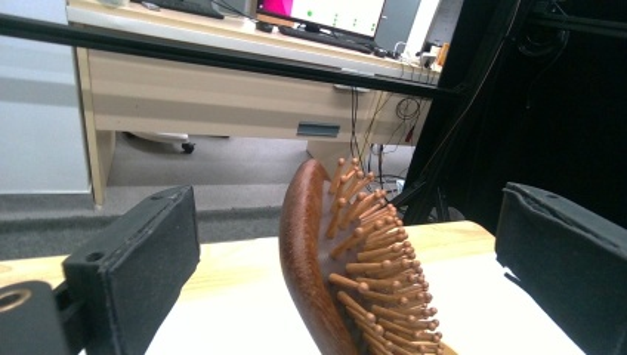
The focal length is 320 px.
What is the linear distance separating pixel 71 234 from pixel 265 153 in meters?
1.09

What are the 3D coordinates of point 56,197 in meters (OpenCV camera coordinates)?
(-1.009, 0.078, 1.247)

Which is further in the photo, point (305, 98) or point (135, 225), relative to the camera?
point (305, 98)

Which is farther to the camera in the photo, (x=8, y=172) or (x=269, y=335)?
(x=8, y=172)

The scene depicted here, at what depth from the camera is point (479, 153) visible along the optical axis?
1.35 meters

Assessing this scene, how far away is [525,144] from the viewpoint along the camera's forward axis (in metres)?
1.27

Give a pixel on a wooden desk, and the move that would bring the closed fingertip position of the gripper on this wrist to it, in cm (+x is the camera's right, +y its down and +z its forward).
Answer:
(221,95), offset (-37.3, -32.8, 113.6)

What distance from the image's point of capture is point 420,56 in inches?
61.96

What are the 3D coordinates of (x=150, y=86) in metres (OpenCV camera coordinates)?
(-0.587, -0.326, 1.141)

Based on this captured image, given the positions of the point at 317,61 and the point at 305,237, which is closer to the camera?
the point at 305,237

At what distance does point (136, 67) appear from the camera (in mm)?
1092

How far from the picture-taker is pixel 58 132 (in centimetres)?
107.8

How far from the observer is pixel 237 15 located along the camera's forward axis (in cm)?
150.8

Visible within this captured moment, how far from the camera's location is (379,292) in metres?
0.11

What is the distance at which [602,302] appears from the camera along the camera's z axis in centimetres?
6.5

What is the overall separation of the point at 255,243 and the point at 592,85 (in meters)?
1.26

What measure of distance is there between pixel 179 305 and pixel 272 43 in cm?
110.1

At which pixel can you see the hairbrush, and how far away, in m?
[326, 272], 0.102 m

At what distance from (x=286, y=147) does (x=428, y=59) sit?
1020 mm
